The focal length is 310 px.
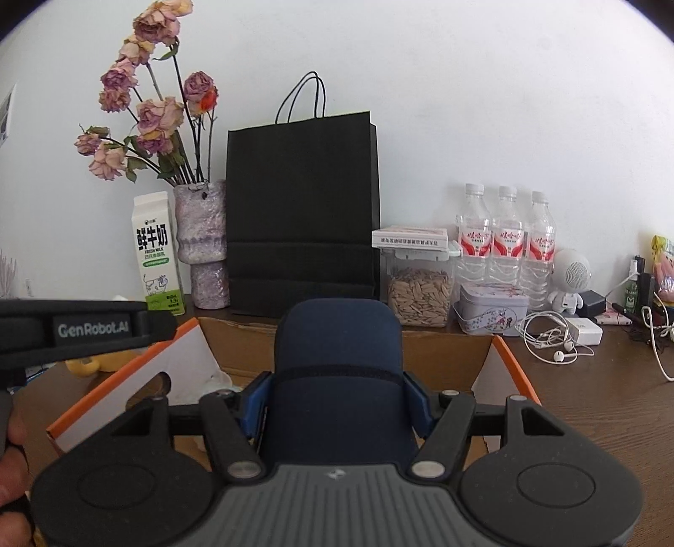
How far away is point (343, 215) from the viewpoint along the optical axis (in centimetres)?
45.3

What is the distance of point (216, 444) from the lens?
6.3cm

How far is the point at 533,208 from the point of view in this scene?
17.88 inches

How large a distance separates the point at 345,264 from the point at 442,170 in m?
0.249

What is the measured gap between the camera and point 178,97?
1.771ft

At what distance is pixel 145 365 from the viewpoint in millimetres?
247

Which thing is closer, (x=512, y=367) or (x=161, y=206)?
(x=512, y=367)

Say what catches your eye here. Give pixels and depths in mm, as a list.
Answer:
- cardboard box (484, 366): 286 mm
- navy pouch (337, 366): 117 mm

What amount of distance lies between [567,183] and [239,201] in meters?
0.600

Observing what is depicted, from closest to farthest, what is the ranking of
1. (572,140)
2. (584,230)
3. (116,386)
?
(116,386) < (572,140) < (584,230)

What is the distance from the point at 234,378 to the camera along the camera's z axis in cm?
34.5

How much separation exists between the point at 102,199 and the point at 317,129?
27.44 inches

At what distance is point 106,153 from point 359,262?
0.489 meters

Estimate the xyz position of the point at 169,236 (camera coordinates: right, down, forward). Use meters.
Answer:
(-0.304, -0.122, 0.496)

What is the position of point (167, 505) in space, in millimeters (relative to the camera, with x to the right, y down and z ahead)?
(-30, 35, 40)

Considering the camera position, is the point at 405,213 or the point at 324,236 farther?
the point at 405,213

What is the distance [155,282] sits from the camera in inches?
19.94

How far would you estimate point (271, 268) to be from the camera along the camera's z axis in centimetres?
50.9
